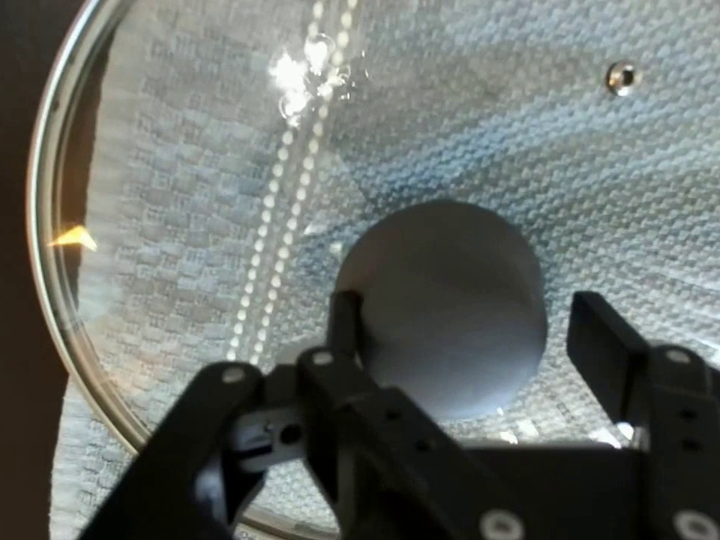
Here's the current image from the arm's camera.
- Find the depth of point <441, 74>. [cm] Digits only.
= 17.7
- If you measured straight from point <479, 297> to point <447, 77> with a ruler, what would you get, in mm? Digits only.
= 75
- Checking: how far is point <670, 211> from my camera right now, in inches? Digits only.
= 7.6
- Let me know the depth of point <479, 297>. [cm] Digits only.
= 14.9
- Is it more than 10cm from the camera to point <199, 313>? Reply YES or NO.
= YES
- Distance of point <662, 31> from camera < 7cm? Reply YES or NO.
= NO
